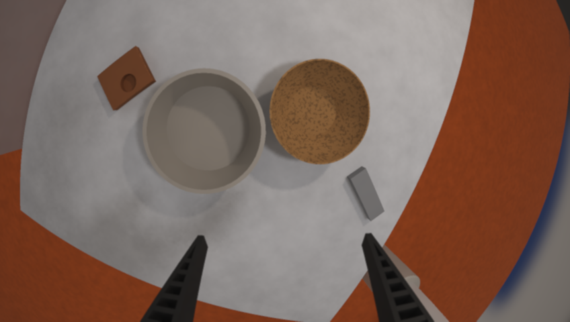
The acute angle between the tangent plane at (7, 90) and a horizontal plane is 90°.
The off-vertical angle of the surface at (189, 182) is 12°.
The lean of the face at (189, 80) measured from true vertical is 13°.
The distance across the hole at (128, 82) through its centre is 2.2 cm.
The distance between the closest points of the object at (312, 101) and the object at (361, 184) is 5.2 cm.
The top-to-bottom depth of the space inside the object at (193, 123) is 4.2 cm.
